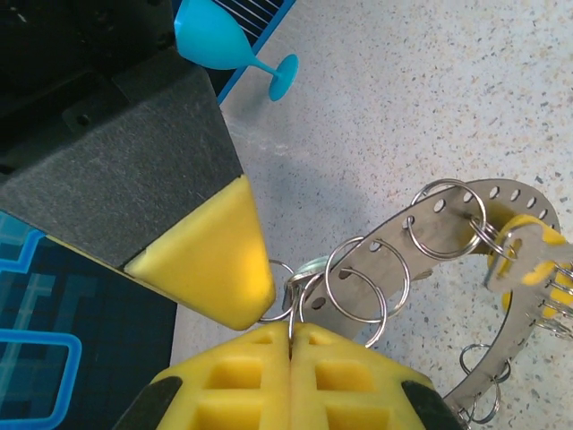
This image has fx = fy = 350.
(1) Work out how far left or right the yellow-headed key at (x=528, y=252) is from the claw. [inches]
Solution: 3.2 inches right
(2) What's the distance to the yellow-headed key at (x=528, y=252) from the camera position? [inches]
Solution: approx. 4.7 inches
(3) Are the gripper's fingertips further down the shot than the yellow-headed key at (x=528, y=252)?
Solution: yes
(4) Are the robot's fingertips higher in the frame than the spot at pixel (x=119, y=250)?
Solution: no
